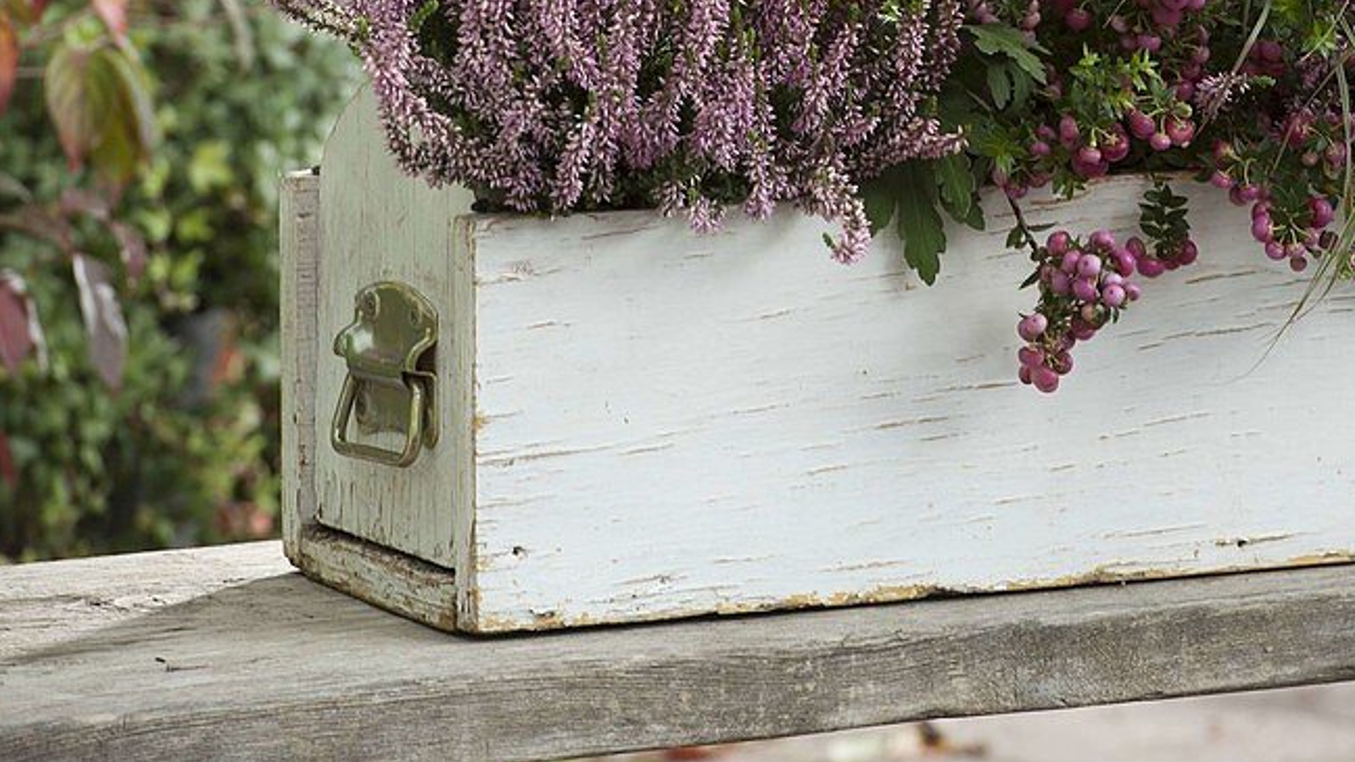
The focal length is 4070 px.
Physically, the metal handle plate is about 0.07 m in length.
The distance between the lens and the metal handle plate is 1.49 m.
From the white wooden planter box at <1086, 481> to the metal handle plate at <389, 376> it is 0.26 m.
